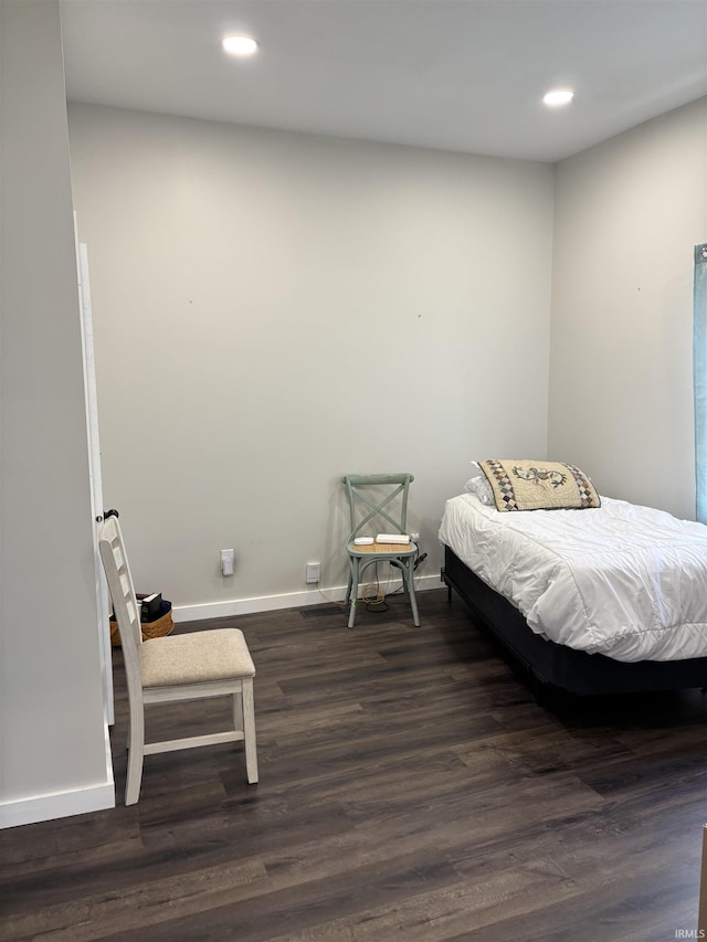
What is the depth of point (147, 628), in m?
3.584
